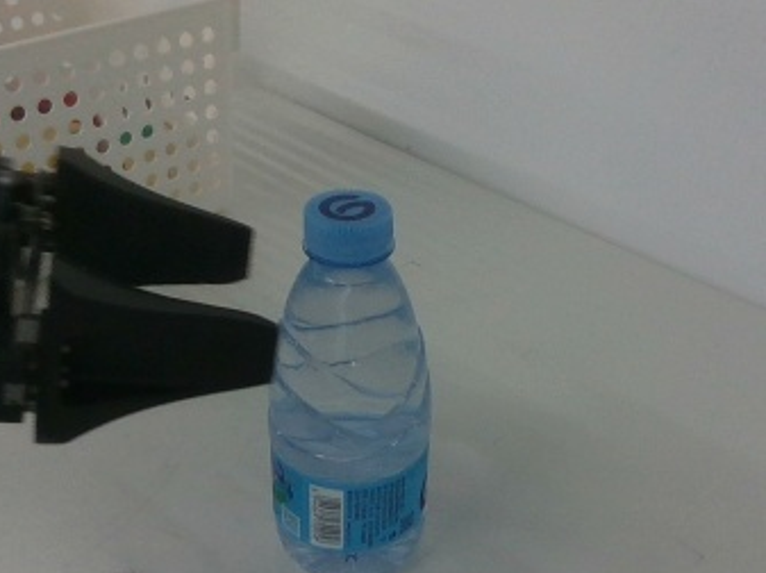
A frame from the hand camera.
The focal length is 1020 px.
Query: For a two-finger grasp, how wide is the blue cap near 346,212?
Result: I'd estimate 1.1 inches.
